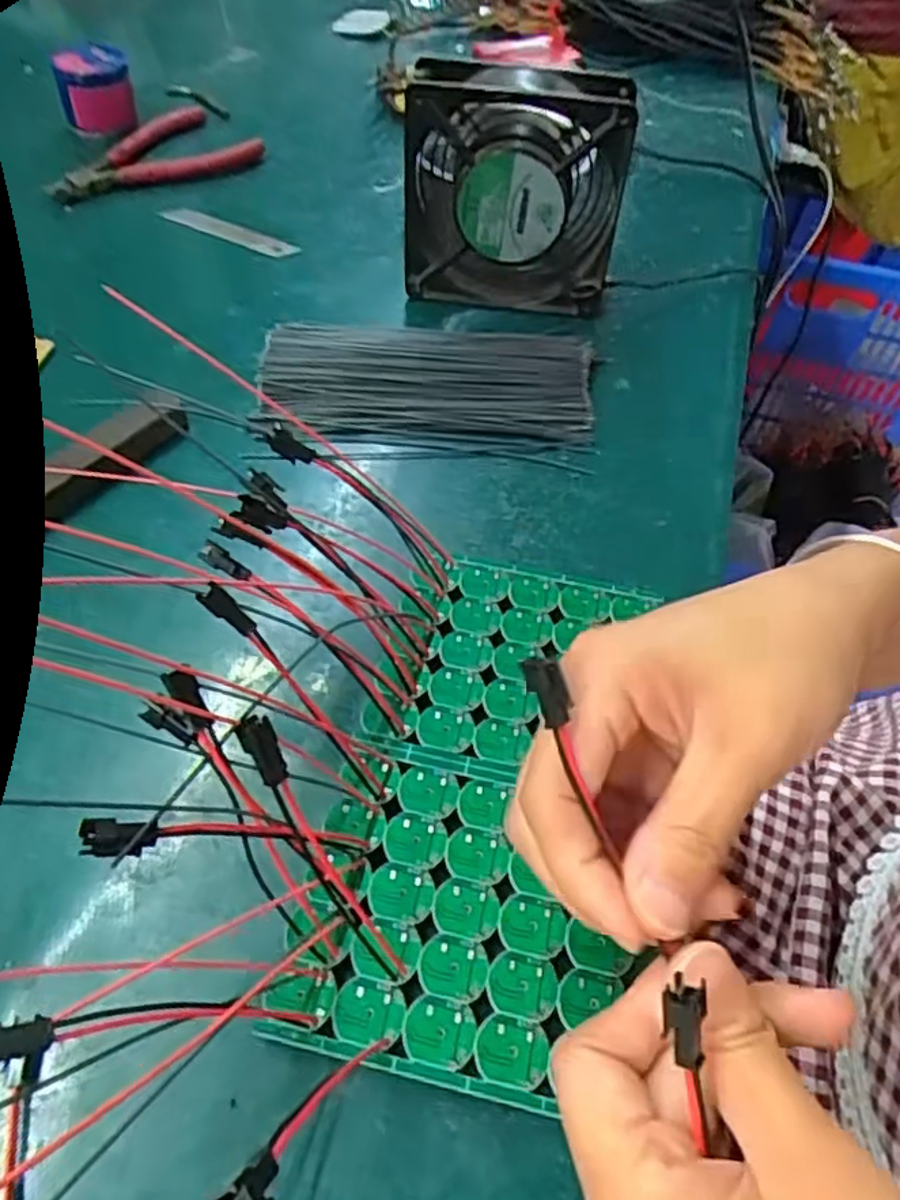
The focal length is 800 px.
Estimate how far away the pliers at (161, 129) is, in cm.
55.7
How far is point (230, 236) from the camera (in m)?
0.525
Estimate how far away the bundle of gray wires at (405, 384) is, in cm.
43.9
